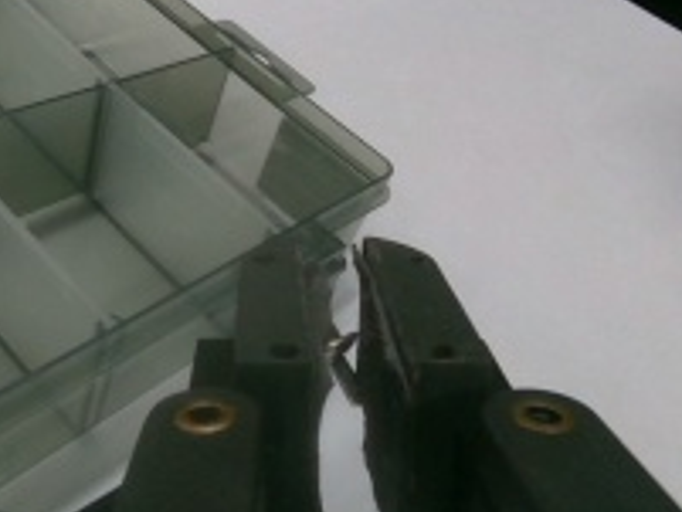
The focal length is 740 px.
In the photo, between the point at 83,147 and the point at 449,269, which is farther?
the point at 449,269

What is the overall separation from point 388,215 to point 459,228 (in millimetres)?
28

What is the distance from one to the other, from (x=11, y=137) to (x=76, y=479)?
0.268 ft

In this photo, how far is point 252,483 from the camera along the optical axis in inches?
2.43

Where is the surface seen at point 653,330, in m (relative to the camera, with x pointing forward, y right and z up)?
(0.268, 0.107, -0.026)

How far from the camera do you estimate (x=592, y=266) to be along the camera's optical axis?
0.281 meters

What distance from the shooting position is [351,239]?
0.198 m

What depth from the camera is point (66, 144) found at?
0.614ft

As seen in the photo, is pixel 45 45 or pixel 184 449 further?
pixel 45 45

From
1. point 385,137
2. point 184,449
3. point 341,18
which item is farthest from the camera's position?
point 341,18

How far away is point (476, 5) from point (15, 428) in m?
0.359

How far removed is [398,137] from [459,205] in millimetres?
38

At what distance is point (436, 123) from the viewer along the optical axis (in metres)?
0.310

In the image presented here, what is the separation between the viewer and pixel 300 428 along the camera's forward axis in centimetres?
7.9

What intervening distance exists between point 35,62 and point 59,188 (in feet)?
0.118

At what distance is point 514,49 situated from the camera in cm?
39.0

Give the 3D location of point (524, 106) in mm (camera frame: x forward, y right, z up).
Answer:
(349, 83, 69)

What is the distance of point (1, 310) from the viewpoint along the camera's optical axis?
0.521 ft

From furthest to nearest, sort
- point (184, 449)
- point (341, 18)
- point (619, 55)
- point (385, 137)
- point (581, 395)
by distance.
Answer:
point (619, 55), point (341, 18), point (385, 137), point (581, 395), point (184, 449)

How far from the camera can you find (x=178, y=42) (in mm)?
227

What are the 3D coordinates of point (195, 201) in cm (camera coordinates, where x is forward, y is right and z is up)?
(18.0, -3.6, 1.3)
